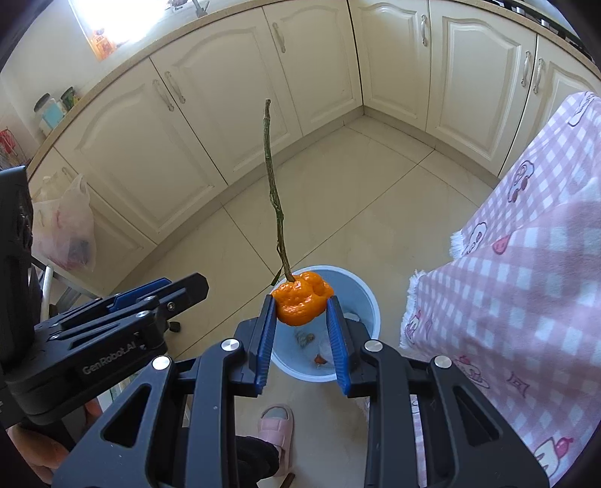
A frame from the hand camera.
Tell me the distance between the spot at pixel <151, 244> and the orange pepper at <302, 304>.
1: 291.9 cm
2: 175.1 cm
3: 105.1 cm
4: 486.5 cm
Answer: 3
Tell me the distance between the spot at pixel <154, 254> and the spot at pixel <361, 162>.
1: 221.3 cm
2: 107.3 cm
3: 52.0 cm
Answer: 2
Tell me the distance between the spot at pixel <381, 303> and the spot at pixel <455, 108>.
1: 136.9 cm
2: 83.9 cm
Answer: 2
Tell me the distance between the spot at pixel <419, 67> and the spot at pixel <217, 353>.
1: 111.1 cm
2: 76.0 cm
Answer: 1
Please report how much more distance separates the camera from the spot at pixel <381, 303> than from the spot at pixel <217, 353>.
1: 280.3 cm
2: 131.7 cm
3: 596.8 cm
4: 61.8 cm
Answer: 4
How far away does the orange pepper at <302, 304> sit from the point where this was shot?
1: 6.4 cm
2: 3.4 cm
3: 11.9 cm
4: 22.1 cm
Answer: 3
What's the camera depth reading for the spot at pixel <151, 244>?
1: 64.9 cm
2: 128.8 cm
3: 46.1 cm
4: 91.4 cm
Answer: 4
